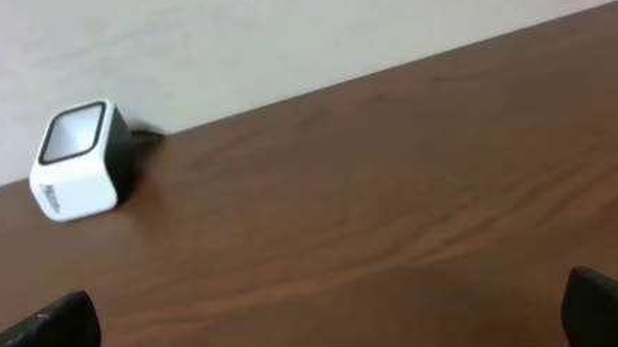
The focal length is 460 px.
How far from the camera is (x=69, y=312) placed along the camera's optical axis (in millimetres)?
89

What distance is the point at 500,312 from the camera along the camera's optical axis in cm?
27.0

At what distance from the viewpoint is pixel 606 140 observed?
365 mm

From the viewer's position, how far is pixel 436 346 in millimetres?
265

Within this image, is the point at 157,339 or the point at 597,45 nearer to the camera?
the point at 157,339

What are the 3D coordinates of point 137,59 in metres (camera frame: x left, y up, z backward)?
(0.211, 0.140, -0.561)

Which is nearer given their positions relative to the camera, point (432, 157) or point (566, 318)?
point (566, 318)

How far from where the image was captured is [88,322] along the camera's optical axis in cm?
9.5

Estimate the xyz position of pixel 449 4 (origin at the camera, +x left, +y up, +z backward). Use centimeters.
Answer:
(-17.3, 20.7, -54.9)

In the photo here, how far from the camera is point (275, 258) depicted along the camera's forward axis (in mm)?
362

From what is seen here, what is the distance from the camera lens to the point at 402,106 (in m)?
0.51

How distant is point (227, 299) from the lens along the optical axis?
0.34m

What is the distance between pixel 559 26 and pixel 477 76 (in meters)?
0.16

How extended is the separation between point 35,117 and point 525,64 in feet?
2.00

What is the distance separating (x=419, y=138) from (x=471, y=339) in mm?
222

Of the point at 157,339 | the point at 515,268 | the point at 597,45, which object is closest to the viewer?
the point at 515,268

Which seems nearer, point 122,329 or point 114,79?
point 122,329

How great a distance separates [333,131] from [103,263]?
0.853 ft

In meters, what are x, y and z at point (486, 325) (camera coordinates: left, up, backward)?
(-0.103, -0.088, -0.266)

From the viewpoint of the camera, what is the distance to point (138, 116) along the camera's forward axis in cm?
60.3

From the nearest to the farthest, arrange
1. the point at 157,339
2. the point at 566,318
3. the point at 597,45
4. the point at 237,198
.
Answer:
the point at 566,318, the point at 157,339, the point at 237,198, the point at 597,45

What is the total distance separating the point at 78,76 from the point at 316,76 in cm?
29.8

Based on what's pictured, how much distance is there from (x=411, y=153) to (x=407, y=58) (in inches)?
8.15
